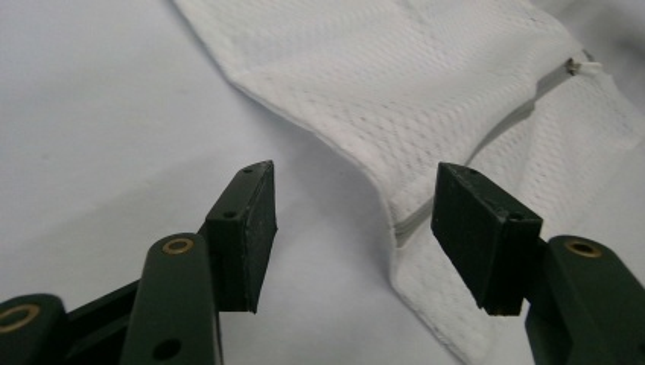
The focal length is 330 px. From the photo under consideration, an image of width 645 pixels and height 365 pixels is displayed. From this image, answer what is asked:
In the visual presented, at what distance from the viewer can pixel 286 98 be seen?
0.523ft

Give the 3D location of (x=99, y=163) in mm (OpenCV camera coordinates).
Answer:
(-86, -7, 126)

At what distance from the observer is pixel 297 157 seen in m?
0.15

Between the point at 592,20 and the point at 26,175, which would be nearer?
the point at 26,175

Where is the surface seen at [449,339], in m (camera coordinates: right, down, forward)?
(0.056, 0.070, 0.145)

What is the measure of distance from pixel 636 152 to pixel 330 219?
0.888ft

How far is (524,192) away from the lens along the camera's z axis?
198 mm

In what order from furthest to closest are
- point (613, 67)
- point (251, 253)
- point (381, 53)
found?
point (613, 67), point (381, 53), point (251, 253)

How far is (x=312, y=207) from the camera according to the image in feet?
0.49

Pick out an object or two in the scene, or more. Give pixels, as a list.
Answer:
- white mesh bag [457,98]

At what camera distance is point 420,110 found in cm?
18.0

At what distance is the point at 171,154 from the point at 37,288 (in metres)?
0.06

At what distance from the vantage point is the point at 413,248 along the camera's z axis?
155 mm

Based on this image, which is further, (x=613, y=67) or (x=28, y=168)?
(x=613, y=67)

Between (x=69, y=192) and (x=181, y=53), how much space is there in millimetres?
78

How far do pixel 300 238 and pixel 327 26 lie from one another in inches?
4.96

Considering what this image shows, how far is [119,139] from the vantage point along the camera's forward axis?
0.13 metres

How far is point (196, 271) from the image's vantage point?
0.06m
